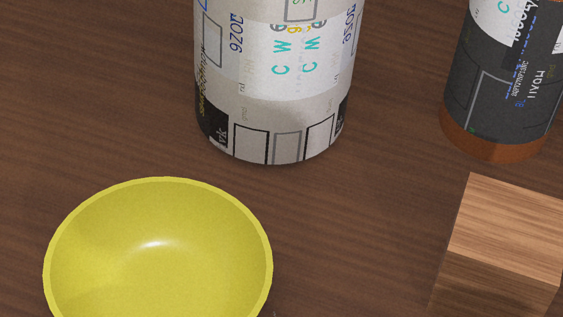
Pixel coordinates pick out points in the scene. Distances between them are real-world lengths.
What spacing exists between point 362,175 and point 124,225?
0.419ft

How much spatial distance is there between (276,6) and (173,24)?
0.551 feet

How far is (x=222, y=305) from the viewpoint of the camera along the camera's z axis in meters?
0.39

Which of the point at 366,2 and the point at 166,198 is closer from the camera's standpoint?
the point at 166,198

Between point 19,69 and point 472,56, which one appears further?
point 19,69

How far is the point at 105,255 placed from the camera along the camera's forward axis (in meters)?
0.41

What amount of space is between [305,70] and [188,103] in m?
0.10

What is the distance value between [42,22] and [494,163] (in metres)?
0.28

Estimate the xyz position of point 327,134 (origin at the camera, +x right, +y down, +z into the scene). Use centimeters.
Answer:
(2.4, -1.2, 45.3)

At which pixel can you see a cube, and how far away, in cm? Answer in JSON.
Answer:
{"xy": [500, 253], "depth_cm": 37.1}

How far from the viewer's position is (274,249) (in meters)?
0.42

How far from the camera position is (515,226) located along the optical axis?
1.252ft

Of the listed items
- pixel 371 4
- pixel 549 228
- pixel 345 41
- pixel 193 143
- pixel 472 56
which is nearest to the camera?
pixel 549 228

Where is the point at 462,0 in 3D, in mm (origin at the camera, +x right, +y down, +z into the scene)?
(117, -102, 565)

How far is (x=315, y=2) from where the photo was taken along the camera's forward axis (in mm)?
378

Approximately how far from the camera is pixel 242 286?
394 mm

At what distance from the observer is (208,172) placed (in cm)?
45.4

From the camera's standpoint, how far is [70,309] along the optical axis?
1.226 ft
